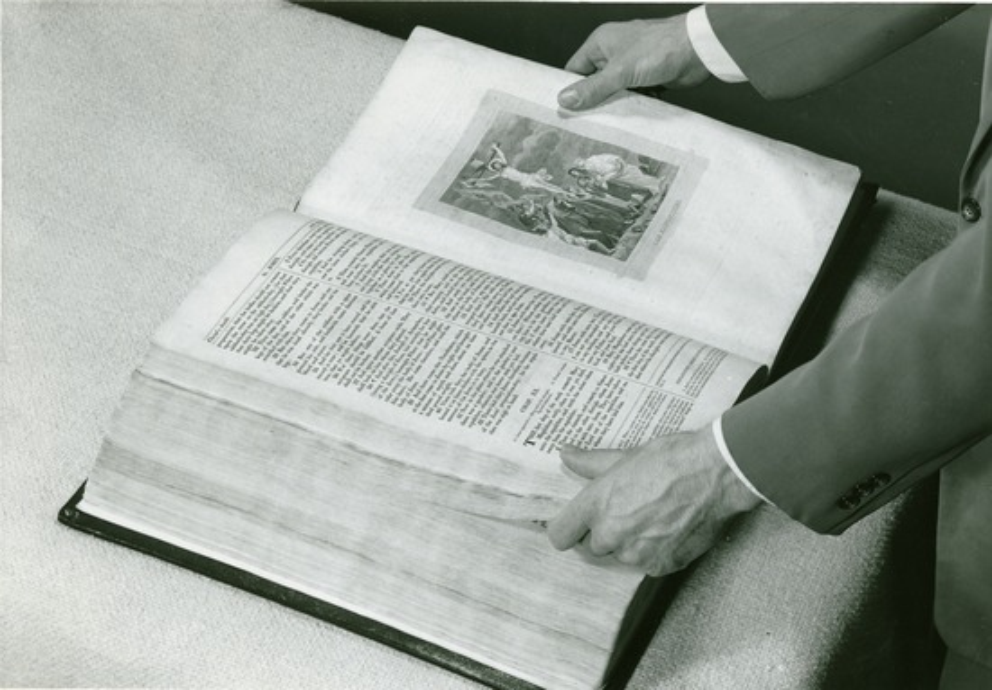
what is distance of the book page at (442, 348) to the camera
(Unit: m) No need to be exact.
1.7 m.

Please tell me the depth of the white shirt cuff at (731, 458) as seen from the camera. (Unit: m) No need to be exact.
1.6 m.

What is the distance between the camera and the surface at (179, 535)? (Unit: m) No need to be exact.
1.6 m.

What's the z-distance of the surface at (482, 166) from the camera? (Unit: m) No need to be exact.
1.9 m.

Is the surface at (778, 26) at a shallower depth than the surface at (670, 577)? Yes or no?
No.

